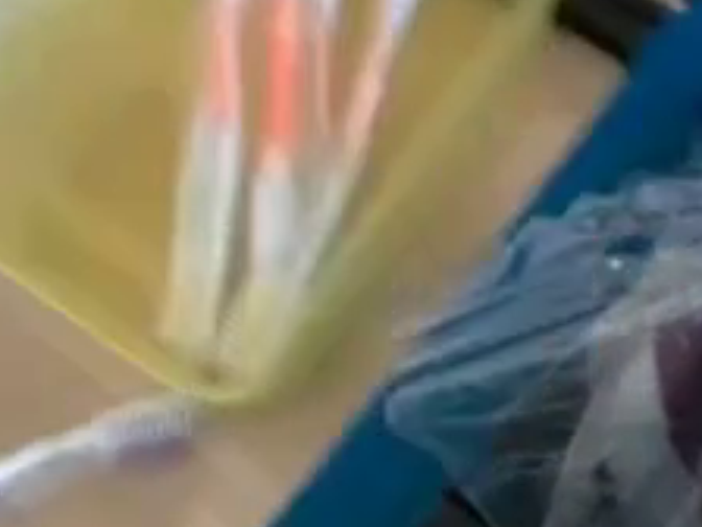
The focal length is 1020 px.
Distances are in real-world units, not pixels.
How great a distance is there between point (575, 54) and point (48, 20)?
19.2 centimetres

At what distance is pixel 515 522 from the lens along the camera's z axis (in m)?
0.070

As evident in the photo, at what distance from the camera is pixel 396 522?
30.5cm

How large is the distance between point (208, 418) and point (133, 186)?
0.085 metres

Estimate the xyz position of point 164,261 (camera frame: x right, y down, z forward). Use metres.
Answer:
(-0.060, -0.001, 0.357)

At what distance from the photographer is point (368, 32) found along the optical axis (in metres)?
0.314

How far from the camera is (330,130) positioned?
1.037ft

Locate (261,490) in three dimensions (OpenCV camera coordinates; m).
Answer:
(-0.026, 0.071, 0.330)

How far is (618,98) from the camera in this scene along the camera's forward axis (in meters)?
0.289

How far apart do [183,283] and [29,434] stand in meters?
0.074

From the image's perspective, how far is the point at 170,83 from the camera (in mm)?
377

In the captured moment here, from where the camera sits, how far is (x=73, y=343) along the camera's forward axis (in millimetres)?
355

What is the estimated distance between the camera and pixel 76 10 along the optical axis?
0.393 m

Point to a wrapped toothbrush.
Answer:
(675, 381)

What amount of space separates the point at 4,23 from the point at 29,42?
10 millimetres
